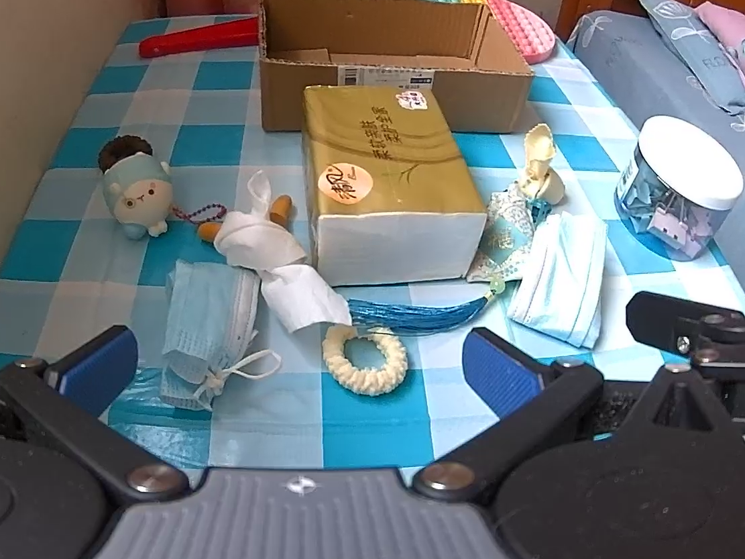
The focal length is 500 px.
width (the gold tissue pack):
9.6 centimetres
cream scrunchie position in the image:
(365, 358)
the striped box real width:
no striped box visible
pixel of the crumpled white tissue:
(270, 256)
